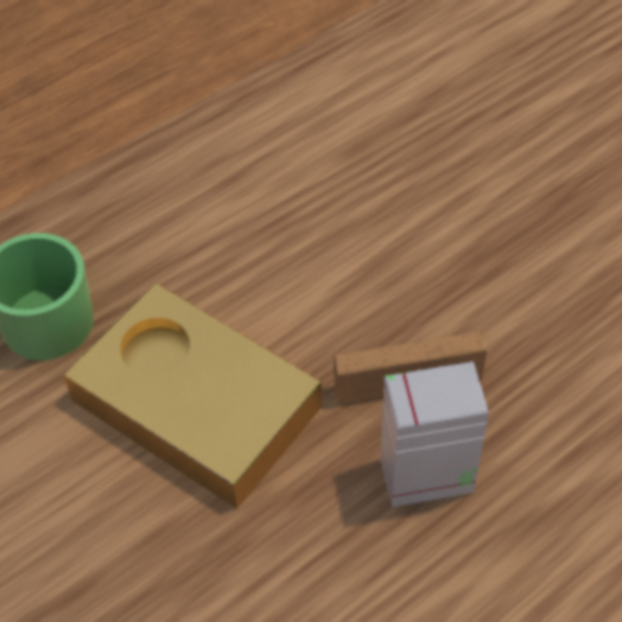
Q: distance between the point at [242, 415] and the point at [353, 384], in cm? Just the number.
5.5
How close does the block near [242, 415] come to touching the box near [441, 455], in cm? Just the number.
3.8
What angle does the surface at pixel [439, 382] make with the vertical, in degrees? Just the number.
90
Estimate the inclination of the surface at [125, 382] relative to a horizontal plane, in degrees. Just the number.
0
